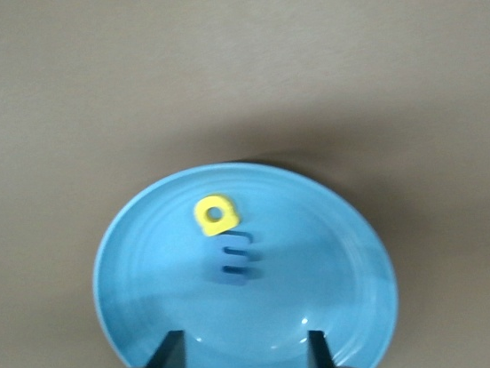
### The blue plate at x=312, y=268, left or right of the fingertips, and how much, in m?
For the blue plate at x=312, y=268: 0.041 meters to the right.

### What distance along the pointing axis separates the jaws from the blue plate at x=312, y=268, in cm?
Looks like 6.8 centimeters.

